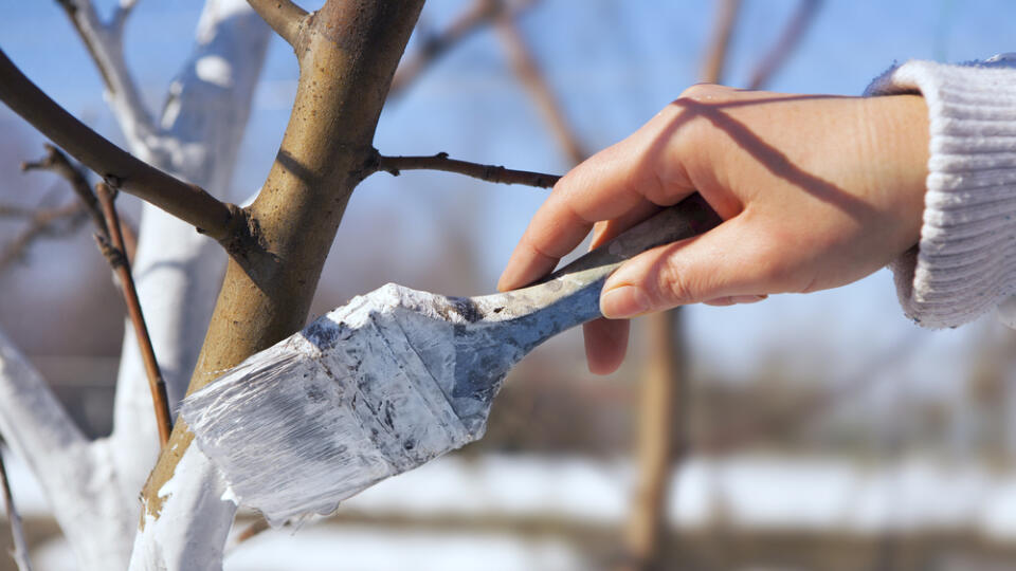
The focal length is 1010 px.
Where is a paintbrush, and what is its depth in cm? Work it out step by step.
Pixel: (393, 376)
Edge pixels: (219, 465), (719, 220)
Span in pixels = sqrt((719 - 219)^2 + (465 - 220)^2) = 557 px
Actual span ≈ 16.8 cm
Depth = focal length * actual span / span in pixels = 1010 * 16.8 / 557 = 30.5 cm
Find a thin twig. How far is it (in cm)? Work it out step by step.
Pixel: (133, 310)
Edge pixels: (100, 183), (167, 441)
Span in pixels = sqrt((167 - 100)^2 + (441 - 183)^2) = 267 px
Actual span ≈ 9.7 cm
Depth = focal length * actual span / span in pixels = 1010 * 9.7 / 267 = 36.7 cm
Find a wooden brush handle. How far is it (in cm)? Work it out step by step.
Pixel: (588, 276)
Edge pixels: (487, 320), (707, 204)
Span in pixels = sqrt((707 - 487)^2 + (320 - 204)^2) = 249 px
Actual span ≈ 7.9 cm
Depth = focal length * actual span / span in pixels = 1010 * 7.9 / 249 = 32.0 cm
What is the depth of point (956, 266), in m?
0.318
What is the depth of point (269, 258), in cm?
31.2
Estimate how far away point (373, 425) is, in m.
0.301
